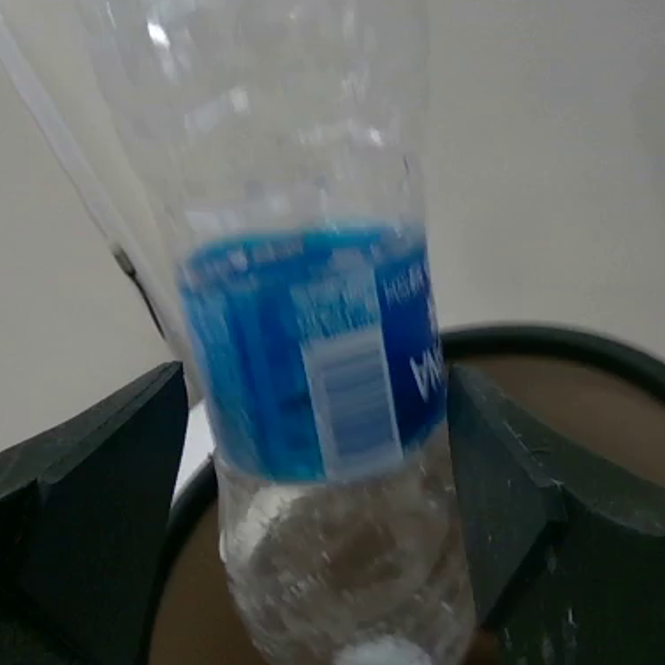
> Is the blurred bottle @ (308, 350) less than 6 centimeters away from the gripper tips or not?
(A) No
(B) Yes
B
